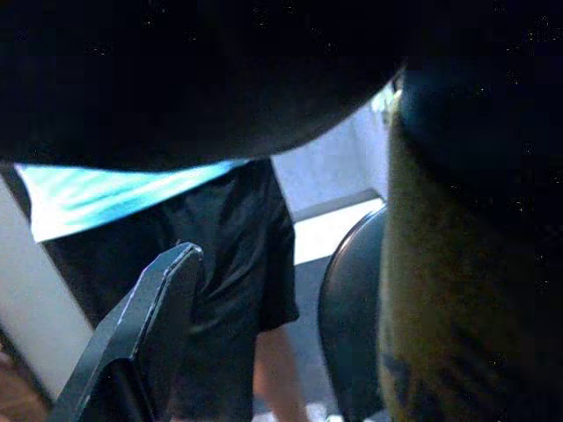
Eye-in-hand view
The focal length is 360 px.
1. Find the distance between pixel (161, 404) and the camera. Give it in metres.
Approximately 0.073m.
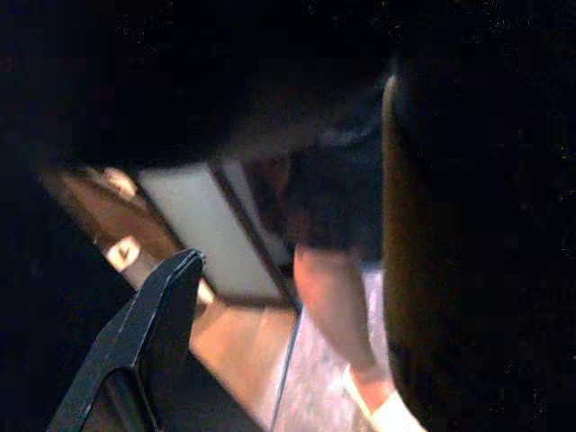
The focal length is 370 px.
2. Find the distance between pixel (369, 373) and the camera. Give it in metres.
Approximately 0.699m.
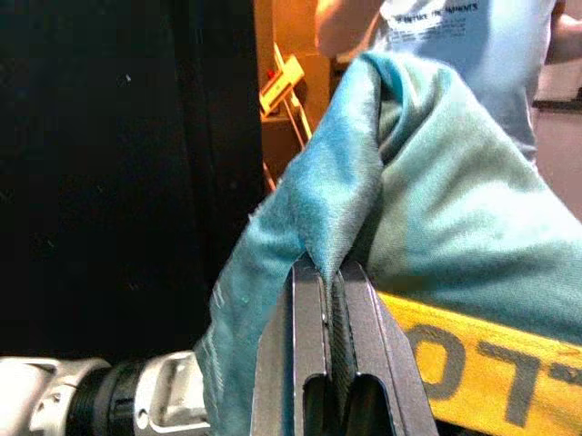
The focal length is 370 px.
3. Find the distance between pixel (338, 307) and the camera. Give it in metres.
Approximately 0.084m.
